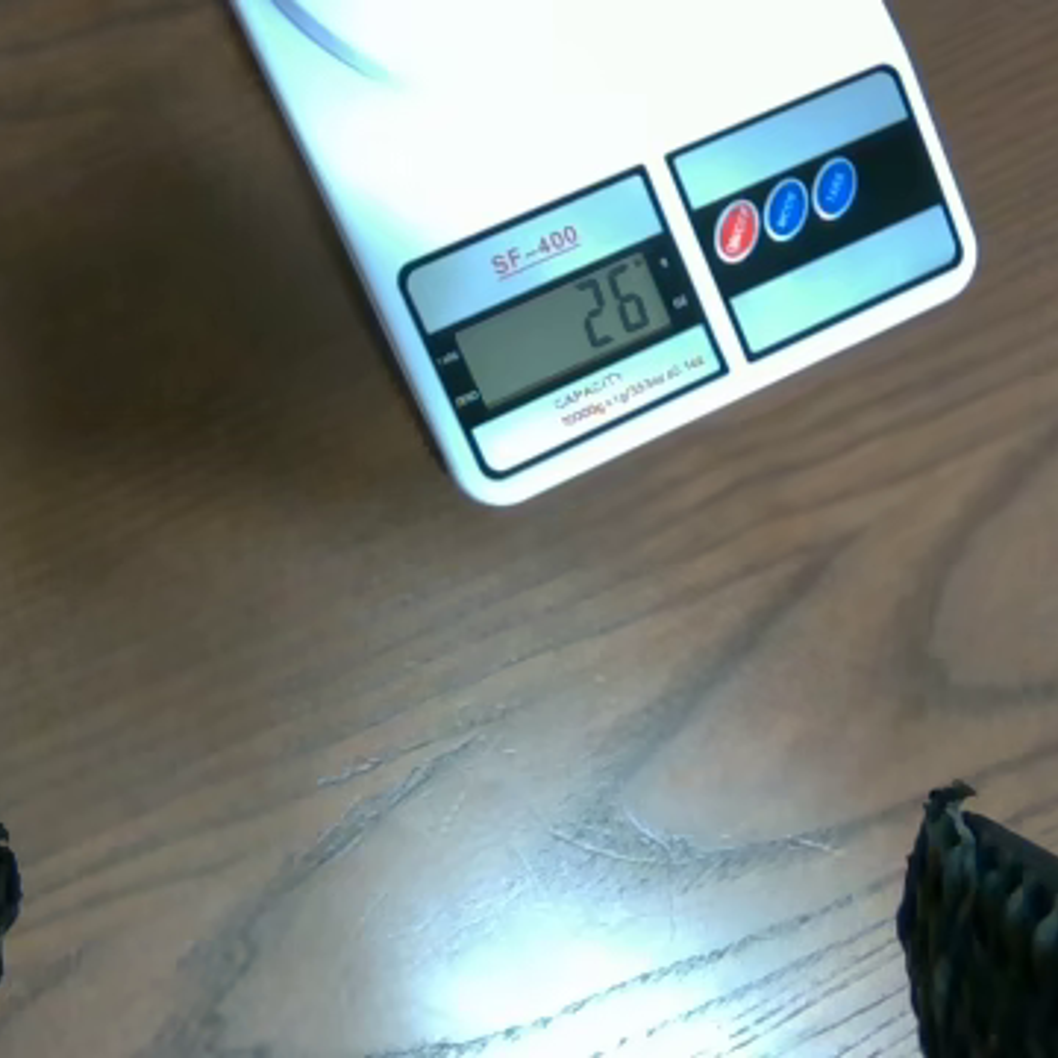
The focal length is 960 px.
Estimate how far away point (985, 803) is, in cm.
25.6
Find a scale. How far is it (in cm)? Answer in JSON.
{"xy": [639, 180], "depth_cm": 23.3}
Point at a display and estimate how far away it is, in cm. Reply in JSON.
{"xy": [592, 318], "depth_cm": 23.2}
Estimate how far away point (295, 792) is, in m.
0.234
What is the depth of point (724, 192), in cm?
23.6
